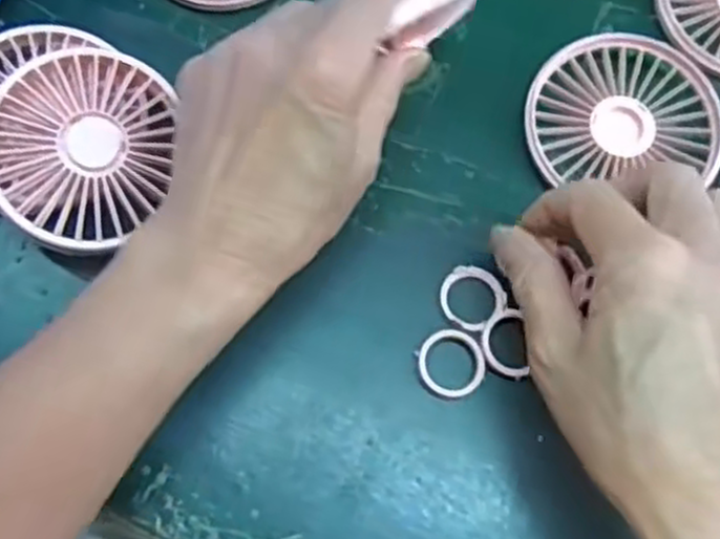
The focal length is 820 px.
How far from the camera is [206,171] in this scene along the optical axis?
28.8 centimetres

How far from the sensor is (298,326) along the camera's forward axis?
36.1cm

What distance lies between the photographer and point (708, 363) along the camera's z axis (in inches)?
10.55

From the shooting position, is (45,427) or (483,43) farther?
(483,43)

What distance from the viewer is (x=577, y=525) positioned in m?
0.35

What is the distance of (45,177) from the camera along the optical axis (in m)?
0.33

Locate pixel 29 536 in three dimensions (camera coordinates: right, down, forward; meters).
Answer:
(-0.108, 0.087, 0.276)

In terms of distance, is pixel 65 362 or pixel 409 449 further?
pixel 409 449

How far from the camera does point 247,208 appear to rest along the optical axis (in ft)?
0.92

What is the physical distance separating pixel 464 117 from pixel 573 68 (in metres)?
0.06

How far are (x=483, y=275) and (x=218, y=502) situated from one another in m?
0.15

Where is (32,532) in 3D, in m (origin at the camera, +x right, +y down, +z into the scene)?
(-0.108, 0.085, 0.276)

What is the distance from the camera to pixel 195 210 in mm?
289

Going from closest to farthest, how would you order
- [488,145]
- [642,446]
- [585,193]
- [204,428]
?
[642,446], [585,193], [204,428], [488,145]

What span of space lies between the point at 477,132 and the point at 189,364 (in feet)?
0.60

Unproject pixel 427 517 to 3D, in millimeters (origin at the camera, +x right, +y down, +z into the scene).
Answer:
(27, 98, 344)

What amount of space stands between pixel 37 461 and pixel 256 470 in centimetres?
9.7

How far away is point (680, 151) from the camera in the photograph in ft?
1.26

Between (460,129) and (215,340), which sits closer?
(215,340)

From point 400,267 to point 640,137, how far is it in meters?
0.13

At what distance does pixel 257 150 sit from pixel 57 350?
97mm

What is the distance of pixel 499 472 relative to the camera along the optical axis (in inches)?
13.78

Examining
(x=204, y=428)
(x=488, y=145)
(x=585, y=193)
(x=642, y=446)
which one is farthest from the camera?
(x=488, y=145)
